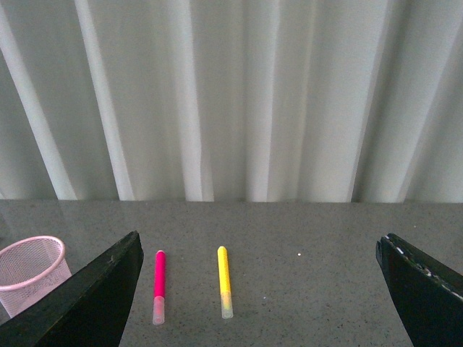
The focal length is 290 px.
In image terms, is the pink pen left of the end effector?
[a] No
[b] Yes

b

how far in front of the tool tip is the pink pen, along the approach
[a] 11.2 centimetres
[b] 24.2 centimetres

b

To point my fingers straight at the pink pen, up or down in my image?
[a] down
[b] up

a

